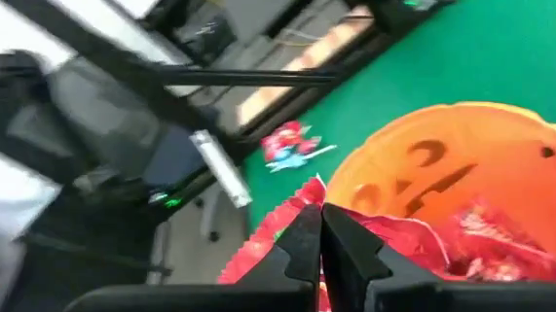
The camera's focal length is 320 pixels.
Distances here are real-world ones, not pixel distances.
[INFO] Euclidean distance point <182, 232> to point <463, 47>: 193 centimeters.
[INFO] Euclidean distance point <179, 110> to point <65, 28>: 18 centimeters.
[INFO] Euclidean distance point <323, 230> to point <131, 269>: 227 centimeters.
